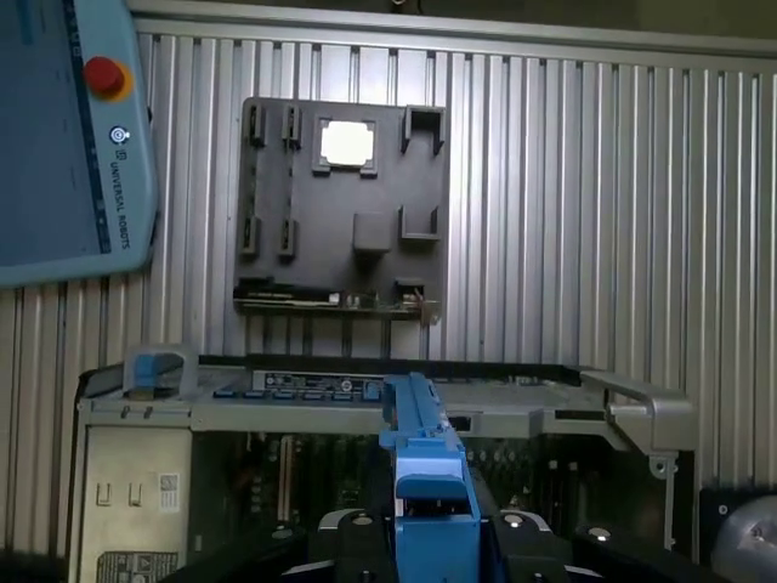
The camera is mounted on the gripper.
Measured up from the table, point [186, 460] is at 6 inches.
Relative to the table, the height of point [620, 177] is 0 inches.
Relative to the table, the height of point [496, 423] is 6 inches.
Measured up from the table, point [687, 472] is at 6 inches.
